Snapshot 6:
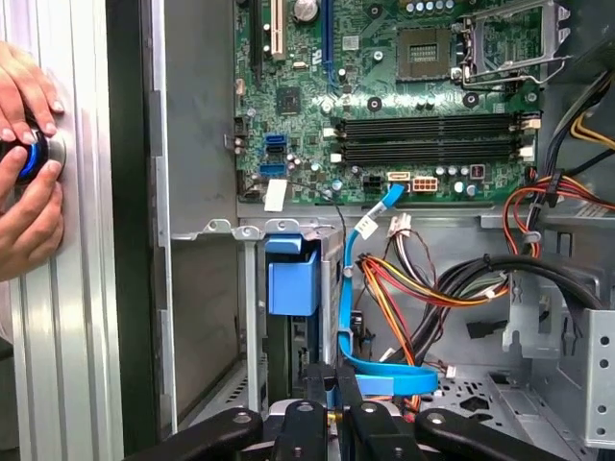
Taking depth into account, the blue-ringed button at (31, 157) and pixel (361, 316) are 34.5 cm apart.
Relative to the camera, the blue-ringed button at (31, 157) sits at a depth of 36.3 cm.
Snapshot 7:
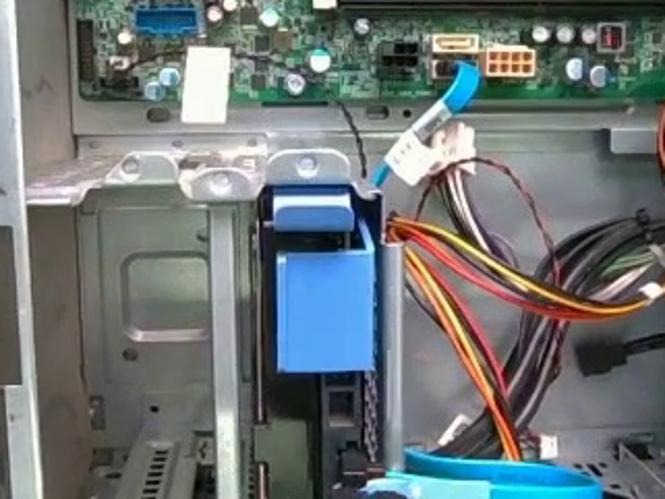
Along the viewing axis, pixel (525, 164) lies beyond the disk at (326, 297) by 15.3 cm.
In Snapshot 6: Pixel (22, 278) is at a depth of 40.9 cm.
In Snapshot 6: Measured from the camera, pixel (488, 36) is 29.2 cm away.
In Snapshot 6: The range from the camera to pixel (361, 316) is 30.9 cm.
